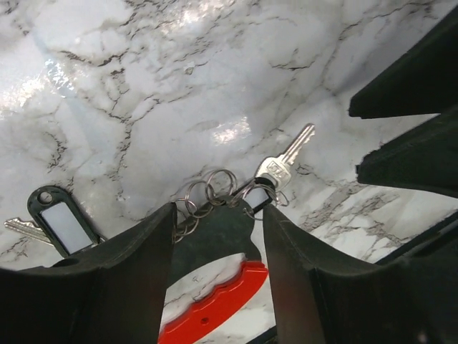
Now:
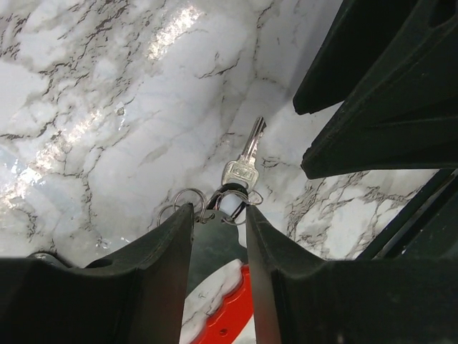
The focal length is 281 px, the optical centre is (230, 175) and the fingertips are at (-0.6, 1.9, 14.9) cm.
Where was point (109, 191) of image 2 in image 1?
[147, 147]
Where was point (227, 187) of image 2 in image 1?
[259, 180]
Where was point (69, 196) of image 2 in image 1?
[107, 138]
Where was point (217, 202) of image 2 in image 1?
[246, 191]
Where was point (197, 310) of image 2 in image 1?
[186, 292]
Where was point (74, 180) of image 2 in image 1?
[118, 124]
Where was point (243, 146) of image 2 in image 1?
[286, 146]
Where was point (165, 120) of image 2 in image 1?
[227, 95]
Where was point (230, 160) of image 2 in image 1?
[270, 156]
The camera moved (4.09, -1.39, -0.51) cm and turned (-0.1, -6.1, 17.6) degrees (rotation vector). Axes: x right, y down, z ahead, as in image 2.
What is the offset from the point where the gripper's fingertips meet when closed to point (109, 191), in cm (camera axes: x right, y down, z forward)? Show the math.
Match in image 1: (147, 147)
Lens distortion: small
With the camera's turn undone = (147, 147) rotated by (0.1, 6.1, -17.6) degrees = (174, 168)
Parallax in x = 174 - 109 = 65 px
Pixels from centre = 174 - 230 = -56 px
Depth = (focal length × move right - pixels from centre × move ahead) / parallax = (281 × 4.09 - (-56) × (-0.51)) / 65 = (1149.29 - 28.56) / 65 = 1120.73 / 65 = 17.2 cm
Right of the camera = (x - centre x) × depth / focal length = (109 - 230) × 17.2 / 281 = -7.4 cm
Down from the camera = (y - centre y) × depth / focal length = (191 - 175) × 17.2 / 281 = 1.0 cm
Offset = (right, down, depth) - fingertips = (-7.4, 1.0, 17.2) - (-0.6, 1.9, 14.9) = (-6.8, -0.9, 2.3) cm
If I closed now, would that point be between the fingertips? no
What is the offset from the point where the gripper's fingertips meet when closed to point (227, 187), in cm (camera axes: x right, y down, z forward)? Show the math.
Match in image 1: (259, 180)
Lens distortion: small
With the camera's turn undone = (259, 180) rotated by (0.1, 6.1, -17.6) degrees = (289, 166)
Parallax in x = 289 - 227 = 62 px
Pixels from centre = 289 - 230 = 59 px
Depth = (focal length × move right - pixels from centre × move ahead) / parallax = (281 × 4.09 - 59 × (-0.51)) / 62 = (1149.29 - (-30.09)) / 62 = 1179.38 / 62 = 19.0 cm
Right of the camera = (x - centre x) × depth / focal length = (227 - 230) × 19.0 / 281 = -0.2 cm
Down from the camera = (y - centre y) × depth / focal length = (187 - 175) × 19.0 / 281 = 0.8 cm
Offset = (right, down, depth) - fingertips = (-0.2, 0.8, 19.0) - (-0.6, 1.9, 14.9) = (0.4, -1.1, 4.1) cm
If I closed now, would that point be between the fingertips? no
